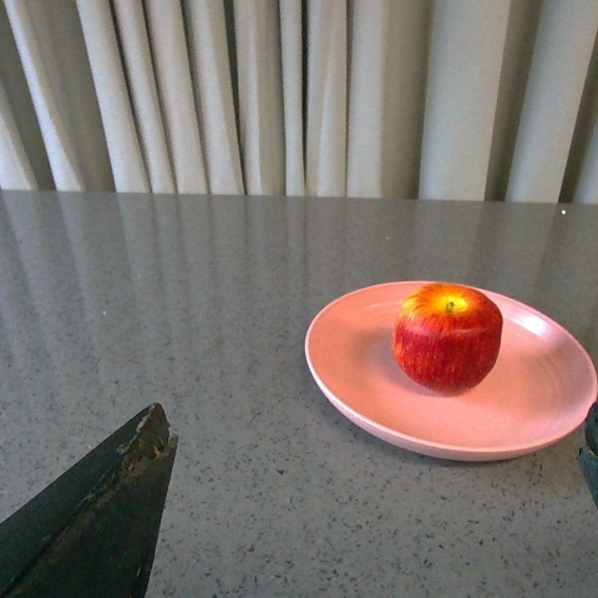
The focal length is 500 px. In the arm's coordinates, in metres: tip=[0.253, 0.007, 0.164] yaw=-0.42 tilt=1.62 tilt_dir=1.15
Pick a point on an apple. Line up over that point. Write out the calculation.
Apple: at (446, 329)
Where the gripper would land: below the image
Offset right in the image ≈ 0.071 m
Offset up in the image ≈ 0.180 m
Image right, in the arm's axes = (cos(yaw), sin(yaw)) = (cos(-0.42), sin(-0.42)) = (0.913, -0.408)
Image up, in the arm's axes = (-sin(yaw), cos(yaw)) = (0.408, 0.913)
Move = offset right · image right + offset up · image up = 0.071 · (0.913, -0.408) + 0.180 · (0.408, 0.913) = (0.138, 0.135) m
Goal = tip + move = (0.253, 0.007) + (0.138, 0.135) = (0.391, 0.142) m
Distance to move = √(0.138² + 0.135²) = 0.193 m
Lined up before moving (within 0.02 m)? 0.193 ≥ 0.02, so no
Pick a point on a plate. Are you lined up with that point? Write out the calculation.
Plate: at (538, 393)
Where the gripper would land: below the image
Offset right in the image ≈ 0.143 m
Offset up in the image ≈ 0.188 m
Image right, in the arm's axes = (cos(yaw), sin(yaw)) = (cos(-0.42), sin(-0.42)) = (0.913, -0.408)
Image up, in the arm's axes = (-sin(yaw), cos(yaw)) = (0.408, 0.913)
Move = offset right · image right + offset up · image up = 0.143 · (0.913, -0.408) + 0.188 · (0.408, 0.913) = (0.207, 0.113) m
Goal = tip + move = (0.253, 0.007) + (0.207, 0.113) = (0.460, 0.120) m
Distance to move = √(0.207² + 0.113²) = 0.236 m
Lined up (within 0.02 m)? 0.236 ≥ 0.02, so no
